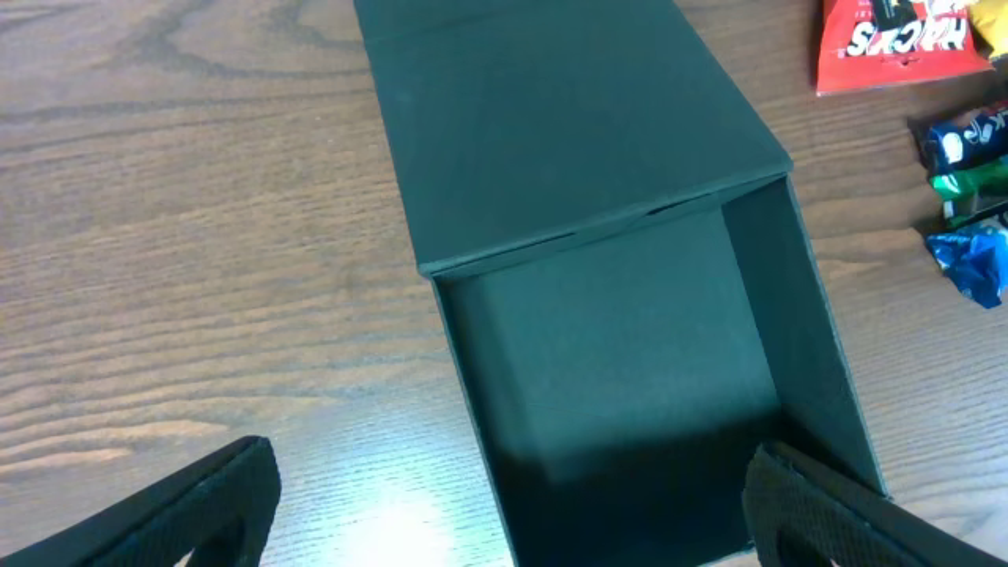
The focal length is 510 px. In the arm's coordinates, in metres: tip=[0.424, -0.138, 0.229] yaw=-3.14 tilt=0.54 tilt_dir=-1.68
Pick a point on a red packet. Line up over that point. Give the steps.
Red packet: pixel (898, 41)
Spot straight below the gripper: (481, 364)
Offset right in the image ≈ 0.272 m
Offset up in the image ≈ 0.215 m
Image right, in the arm's axes = (cos(yaw), sin(yaw)) = (cos(-3.14), sin(-3.14)) = (-1.000, -0.002)
Image up, in the arm's axes = (-sin(yaw), cos(yaw)) = (0.002, -1.000)
Move = offset right · image right + offset up · image up = 0.272 · (-1.000, -0.002) + 0.215 · (0.002, -1.000) = (-0.272, -0.216) m
New position = tip + move = (0.424, -0.138) + (-0.272, -0.216) = (0.152, -0.354) m
Length of the move = √((-0.272)² + (-0.216)²) = 0.347 m
Lined up before moving (within 0.02 m)? 0.347 ≥ 0.02, so no
